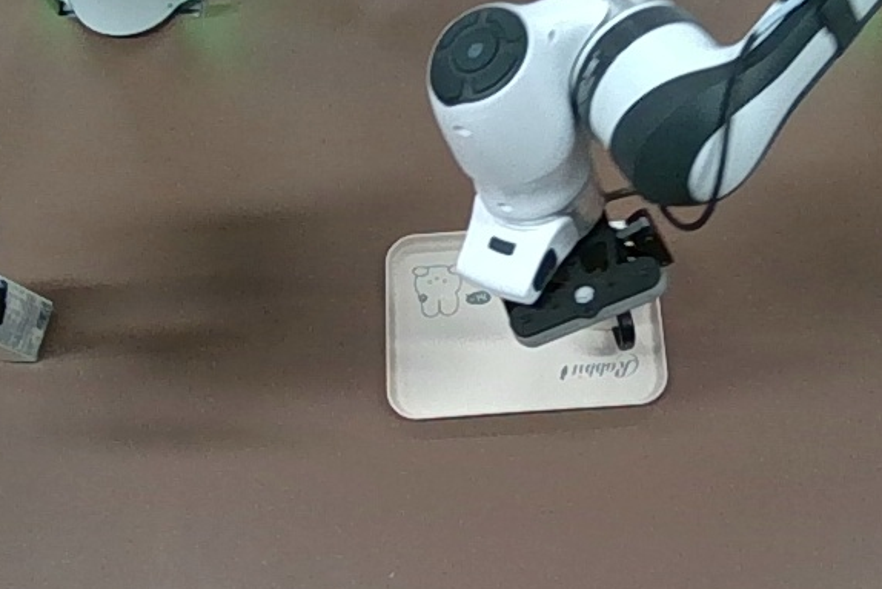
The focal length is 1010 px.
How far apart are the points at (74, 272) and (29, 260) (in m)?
0.057
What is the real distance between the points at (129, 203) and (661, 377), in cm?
65.9
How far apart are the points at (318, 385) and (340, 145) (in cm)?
30.7
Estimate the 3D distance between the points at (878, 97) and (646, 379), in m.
0.466
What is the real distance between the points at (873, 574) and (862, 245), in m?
0.372
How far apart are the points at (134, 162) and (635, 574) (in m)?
0.766
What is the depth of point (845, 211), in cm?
117.9
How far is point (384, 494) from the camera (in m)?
1.077
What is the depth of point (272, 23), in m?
1.289
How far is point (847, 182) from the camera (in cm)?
119.0
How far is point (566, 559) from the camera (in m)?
1.045
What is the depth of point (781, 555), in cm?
104.1
